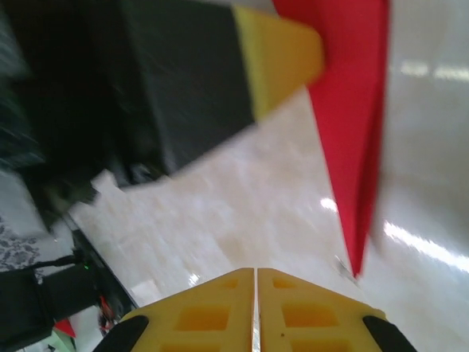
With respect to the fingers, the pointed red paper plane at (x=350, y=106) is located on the right.
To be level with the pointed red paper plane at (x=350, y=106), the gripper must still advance 4.3 centimetres.
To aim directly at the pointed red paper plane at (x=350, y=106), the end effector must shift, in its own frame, up.
